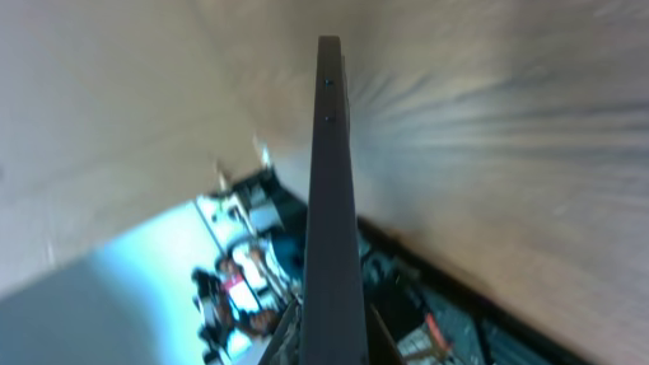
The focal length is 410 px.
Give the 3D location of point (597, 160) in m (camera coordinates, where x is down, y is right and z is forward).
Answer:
(-0.010, 0.126, 0.182)

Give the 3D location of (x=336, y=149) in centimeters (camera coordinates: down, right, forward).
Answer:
(-0.8, 0.3, 9.4)

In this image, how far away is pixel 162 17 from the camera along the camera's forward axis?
79.5cm

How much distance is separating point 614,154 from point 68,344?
307.2cm

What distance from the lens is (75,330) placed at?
256.7cm

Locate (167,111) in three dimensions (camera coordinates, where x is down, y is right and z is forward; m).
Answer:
(-0.143, -0.313, 0.836)

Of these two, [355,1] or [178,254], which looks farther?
[178,254]

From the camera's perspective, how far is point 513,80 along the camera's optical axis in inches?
7.99

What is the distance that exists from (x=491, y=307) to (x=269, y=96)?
0.414 meters

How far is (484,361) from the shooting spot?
0.366m

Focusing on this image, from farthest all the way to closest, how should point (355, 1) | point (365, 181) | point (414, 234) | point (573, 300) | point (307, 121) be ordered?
point (307, 121) → point (365, 181) → point (414, 234) → point (355, 1) → point (573, 300)

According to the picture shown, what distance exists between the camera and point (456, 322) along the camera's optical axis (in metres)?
0.373

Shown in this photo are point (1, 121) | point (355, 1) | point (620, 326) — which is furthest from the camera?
point (1, 121)

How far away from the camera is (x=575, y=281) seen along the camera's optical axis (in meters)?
0.233

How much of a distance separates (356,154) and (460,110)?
0.180m

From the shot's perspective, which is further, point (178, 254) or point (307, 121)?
point (178, 254)

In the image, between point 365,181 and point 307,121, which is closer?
point 365,181

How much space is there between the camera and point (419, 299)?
0.414 m

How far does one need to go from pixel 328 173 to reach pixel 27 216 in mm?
883

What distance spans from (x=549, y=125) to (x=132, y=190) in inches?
32.00

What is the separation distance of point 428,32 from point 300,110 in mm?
280

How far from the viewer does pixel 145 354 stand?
2779 mm

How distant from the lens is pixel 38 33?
28.47 inches
